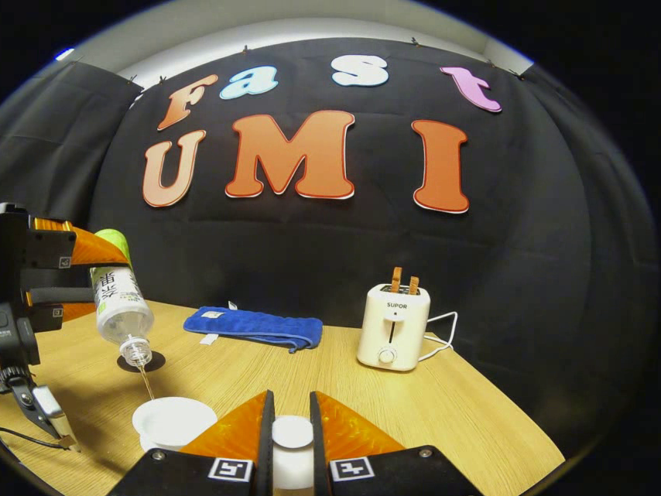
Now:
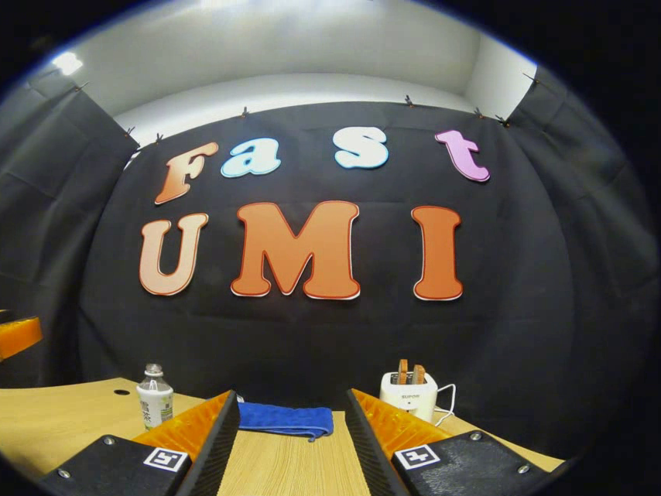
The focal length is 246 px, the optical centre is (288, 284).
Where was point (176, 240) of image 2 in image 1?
[175, 156]
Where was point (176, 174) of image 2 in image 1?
[178, 103]
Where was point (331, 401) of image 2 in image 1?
[323, 312]
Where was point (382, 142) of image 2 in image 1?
[383, 67]
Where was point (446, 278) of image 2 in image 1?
[451, 190]
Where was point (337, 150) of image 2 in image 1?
[335, 72]
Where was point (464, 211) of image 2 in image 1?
[471, 132]
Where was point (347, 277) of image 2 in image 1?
[340, 177]
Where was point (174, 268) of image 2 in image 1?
[173, 180]
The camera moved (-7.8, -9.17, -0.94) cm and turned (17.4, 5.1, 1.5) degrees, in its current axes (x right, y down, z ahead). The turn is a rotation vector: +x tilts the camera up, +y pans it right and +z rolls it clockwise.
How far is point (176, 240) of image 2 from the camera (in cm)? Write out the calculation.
Match in image 1: (175, 156)
Lens distortion: too large to triangulate
Depth ≈ 75.9 cm
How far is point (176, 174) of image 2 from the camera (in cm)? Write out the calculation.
Match in image 1: (178, 103)
Lens distortion: too large to triangulate
Depth ≈ 84.6 cm
